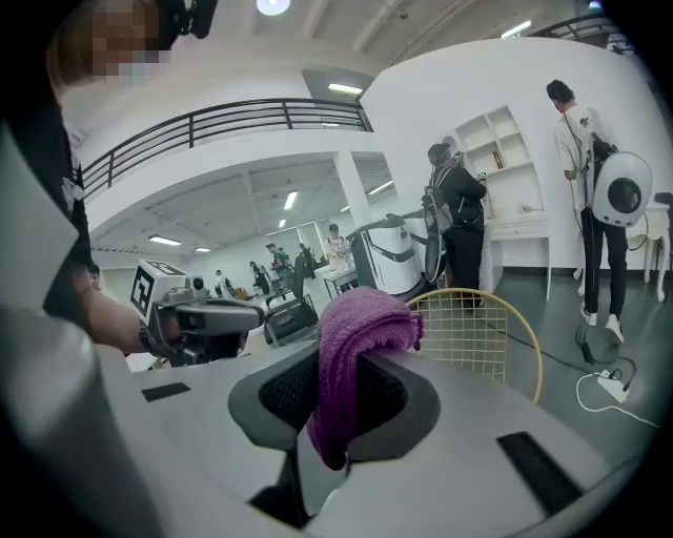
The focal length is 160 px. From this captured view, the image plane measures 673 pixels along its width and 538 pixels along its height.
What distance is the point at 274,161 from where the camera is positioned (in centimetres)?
196.5

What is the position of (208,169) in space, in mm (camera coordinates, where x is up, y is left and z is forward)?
(1178, 1636, 1506)

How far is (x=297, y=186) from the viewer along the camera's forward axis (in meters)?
3.481

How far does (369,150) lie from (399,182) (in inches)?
30.55

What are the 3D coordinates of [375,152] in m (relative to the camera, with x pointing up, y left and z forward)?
(2.019, -0.691, 2.540)

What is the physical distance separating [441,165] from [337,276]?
192.7 cm

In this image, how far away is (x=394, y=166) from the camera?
2442mm

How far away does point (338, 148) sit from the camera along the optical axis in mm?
2215

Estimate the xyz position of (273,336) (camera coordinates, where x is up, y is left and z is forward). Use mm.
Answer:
(-611, 529, 1188)

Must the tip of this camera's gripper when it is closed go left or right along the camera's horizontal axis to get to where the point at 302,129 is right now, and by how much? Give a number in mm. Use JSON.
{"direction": "left", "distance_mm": 531}

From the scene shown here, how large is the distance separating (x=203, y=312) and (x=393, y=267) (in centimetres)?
170.0

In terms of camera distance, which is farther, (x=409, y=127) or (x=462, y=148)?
(x=409, y=127)

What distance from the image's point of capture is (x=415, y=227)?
6.372 ft

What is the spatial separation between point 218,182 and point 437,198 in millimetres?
3114

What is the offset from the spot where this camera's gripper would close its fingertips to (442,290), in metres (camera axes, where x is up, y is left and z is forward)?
(-0.048, -0.384, 0.407)

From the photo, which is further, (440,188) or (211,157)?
(211,157)

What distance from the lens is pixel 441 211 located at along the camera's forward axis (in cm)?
115.7

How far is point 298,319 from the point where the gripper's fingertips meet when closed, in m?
1.403

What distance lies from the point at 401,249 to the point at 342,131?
220.6 cm

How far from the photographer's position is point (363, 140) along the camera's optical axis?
2392 millimetres

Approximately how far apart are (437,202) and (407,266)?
764 mm

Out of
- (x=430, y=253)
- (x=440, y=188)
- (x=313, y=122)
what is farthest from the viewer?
(x=313, y=122)

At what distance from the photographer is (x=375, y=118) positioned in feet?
7.482

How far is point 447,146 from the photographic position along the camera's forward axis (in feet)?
3.588

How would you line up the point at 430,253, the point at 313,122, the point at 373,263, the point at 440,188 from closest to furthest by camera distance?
the point at 440,188 → the point at 430,253 → the point at 373,263 → the point at 313,122

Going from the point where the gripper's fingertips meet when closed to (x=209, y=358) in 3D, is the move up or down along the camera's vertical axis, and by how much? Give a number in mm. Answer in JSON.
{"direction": "down", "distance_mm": 74}
